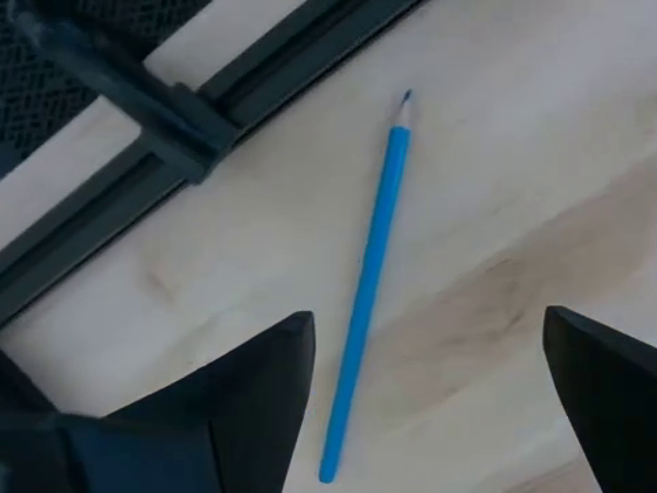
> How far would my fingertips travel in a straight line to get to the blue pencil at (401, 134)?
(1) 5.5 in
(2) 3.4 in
2
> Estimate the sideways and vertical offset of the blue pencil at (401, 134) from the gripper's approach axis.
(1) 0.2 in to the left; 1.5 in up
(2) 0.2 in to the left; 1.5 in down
1
